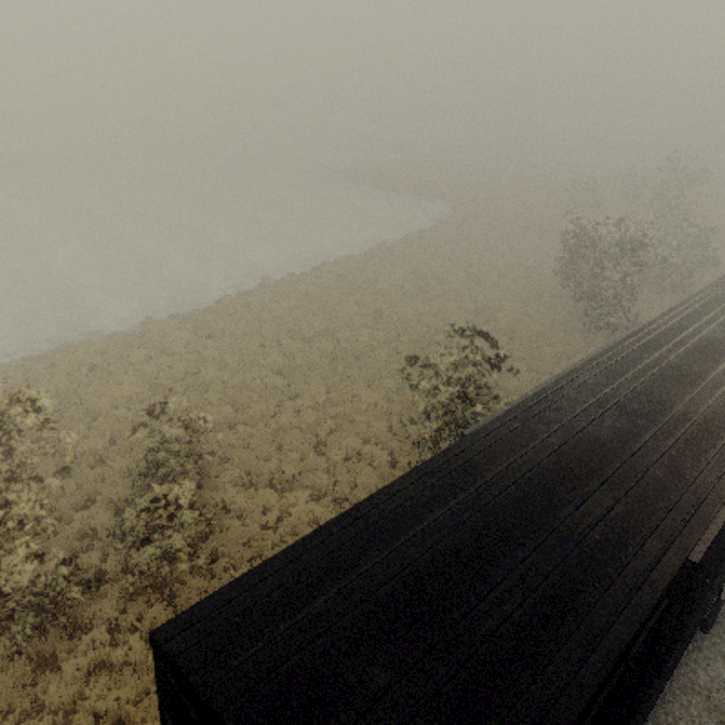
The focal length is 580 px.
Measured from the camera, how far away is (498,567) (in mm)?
7085

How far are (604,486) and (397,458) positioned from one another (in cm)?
996

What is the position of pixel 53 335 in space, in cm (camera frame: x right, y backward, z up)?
(-1312, -2478, 127)

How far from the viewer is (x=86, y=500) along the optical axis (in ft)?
52.4

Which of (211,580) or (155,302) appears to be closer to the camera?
(211,580)

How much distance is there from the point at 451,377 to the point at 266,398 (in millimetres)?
8944

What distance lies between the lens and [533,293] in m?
31.2

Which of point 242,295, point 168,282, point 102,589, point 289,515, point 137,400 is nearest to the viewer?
point 102,589

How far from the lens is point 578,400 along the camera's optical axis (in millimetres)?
10738

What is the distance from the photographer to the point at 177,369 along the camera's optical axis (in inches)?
838

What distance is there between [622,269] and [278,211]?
3067 centimetres

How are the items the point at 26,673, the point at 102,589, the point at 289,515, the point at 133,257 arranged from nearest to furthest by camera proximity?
1. the point at 26,673
2. the point at 102,589
3. the point at 289,515
4. the point at 133,257

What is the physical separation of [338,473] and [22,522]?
830 cm

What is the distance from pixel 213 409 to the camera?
19.2m

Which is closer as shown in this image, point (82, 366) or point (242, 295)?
point (82, 366)

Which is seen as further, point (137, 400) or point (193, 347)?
point (193, 347)

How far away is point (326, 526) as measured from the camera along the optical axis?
7.83 m

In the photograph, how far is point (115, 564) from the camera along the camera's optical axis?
1368 centimetres

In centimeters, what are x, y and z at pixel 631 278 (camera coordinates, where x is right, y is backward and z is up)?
(1166, -2489, 372)
